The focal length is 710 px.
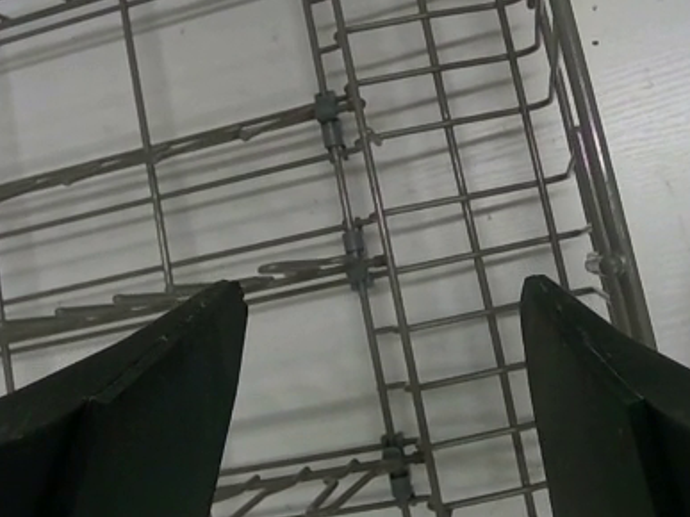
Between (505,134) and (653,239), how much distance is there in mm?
98

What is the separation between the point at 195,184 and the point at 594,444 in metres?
0.369

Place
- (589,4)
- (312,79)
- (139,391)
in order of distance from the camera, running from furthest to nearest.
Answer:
(312,79) → (589,4) → (139,391)

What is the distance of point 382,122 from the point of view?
0.402m

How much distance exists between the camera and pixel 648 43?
0.364m

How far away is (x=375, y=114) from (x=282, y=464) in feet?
0.685

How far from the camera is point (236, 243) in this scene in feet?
1.398

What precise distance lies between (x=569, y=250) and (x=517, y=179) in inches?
1.90

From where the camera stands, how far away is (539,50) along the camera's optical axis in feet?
1.244

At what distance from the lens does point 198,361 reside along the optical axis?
0.120 metres

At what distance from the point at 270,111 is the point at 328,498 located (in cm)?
22.7

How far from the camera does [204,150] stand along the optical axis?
43.1 cm

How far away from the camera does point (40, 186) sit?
1.499 feet

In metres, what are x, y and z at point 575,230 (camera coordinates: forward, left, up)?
(0.375, -0.125, 0.015)

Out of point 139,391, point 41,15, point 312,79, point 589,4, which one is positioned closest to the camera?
point 139,391

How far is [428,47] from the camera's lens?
39.2 centimetres

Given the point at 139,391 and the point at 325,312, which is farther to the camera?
the point at 325,312

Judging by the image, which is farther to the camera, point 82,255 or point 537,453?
point 82,255

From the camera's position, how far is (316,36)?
1.342ft

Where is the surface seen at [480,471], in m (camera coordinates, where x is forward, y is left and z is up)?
(0.393, -0.075, -0.117)

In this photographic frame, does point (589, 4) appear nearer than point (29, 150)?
Yes

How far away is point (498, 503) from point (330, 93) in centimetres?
24.7

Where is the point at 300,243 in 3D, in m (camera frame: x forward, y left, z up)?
(0.416, 0.025, 0.009)
